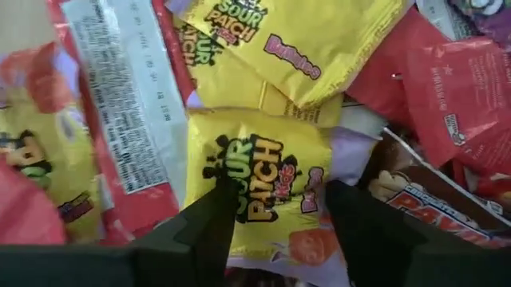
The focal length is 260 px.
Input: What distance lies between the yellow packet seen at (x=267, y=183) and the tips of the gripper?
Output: 12 millimeters
